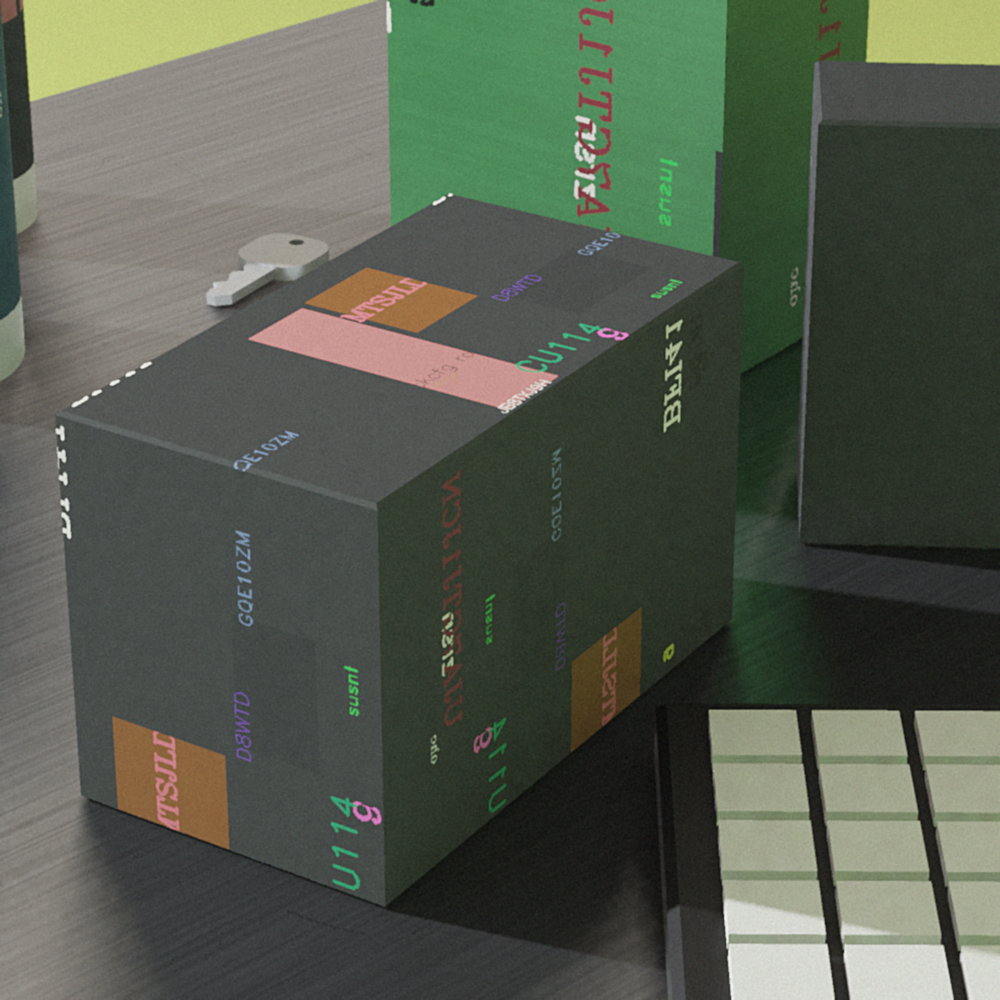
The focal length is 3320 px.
Q: Find the difference in distance from the camera, the spot at <21, 4> versus the spot at <732, 929>. (Unit: inches)
A: ~11.8 in.
Q: Does the box located at <400, 536> appear closer to the camera than the key located at <269, 265> in this picture? True or false?
A: True.
Q: Which one's further back, the spot at <800, 483> or the spot at <619, 884>?
A: The spot at <800, 483>.
